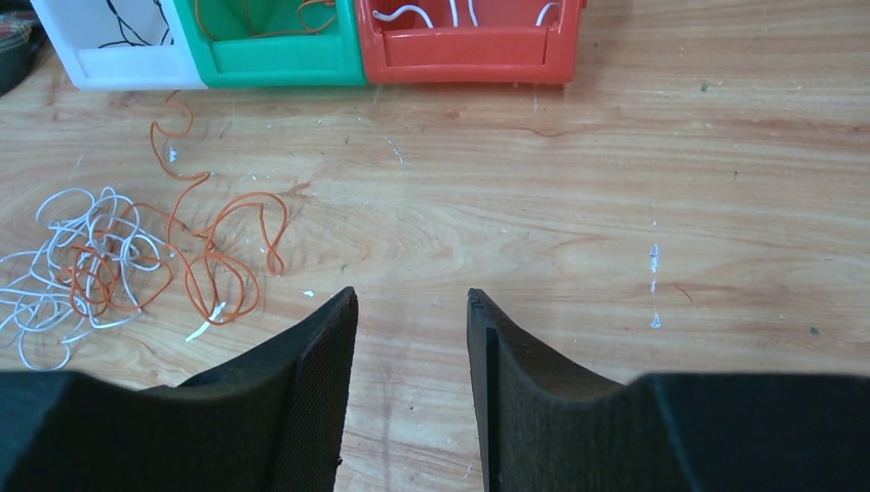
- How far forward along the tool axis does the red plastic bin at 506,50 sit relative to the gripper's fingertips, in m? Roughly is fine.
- about 0.15 m
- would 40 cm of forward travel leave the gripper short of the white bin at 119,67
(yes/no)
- no
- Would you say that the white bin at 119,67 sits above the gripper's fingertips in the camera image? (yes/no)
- yes
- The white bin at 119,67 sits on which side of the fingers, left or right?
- left
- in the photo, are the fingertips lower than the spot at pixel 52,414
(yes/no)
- no
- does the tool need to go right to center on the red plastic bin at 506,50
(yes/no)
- yes
